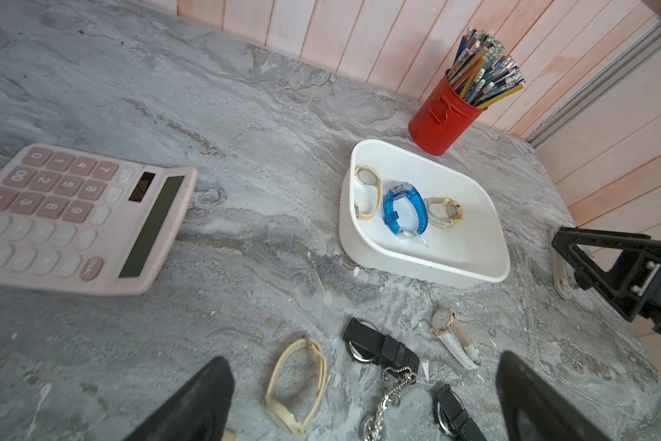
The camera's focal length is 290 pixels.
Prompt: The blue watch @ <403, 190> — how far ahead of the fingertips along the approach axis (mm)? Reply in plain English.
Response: The forward offset of the blue watch @ <403, 190> from the gripper's fingertips along the approach axis is 305 millimeters.

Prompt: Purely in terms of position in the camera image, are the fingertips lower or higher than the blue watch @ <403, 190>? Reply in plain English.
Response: In the camera image, the fingertips appear lower than the blue watch @ <403, 190>.

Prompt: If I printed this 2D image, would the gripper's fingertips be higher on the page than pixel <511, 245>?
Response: No.

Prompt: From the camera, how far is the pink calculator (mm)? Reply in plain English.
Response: The pink calculator sits 226 millimeters from the camera.

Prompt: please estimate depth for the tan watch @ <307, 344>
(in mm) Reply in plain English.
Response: The estimated depth of the tan watch @ <307, 344> from the camera is 274 millimeters.

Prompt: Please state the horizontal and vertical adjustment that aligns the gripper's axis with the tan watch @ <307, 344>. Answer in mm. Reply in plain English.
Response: The in-plane displacement from the gripper axis to the tan watch @ <307, 344> amounts to 54 millimeters left and 148 millimeters down.

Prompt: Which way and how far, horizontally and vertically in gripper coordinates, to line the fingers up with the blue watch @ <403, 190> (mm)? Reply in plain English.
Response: The sideways and vertical offset from the gripper's axis to the blue watch @ <403, 190> is 56 millimeters right and 78 millimeters down.

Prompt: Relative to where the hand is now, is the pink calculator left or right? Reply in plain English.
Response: To center on the pink calculator, the arm must translate left.

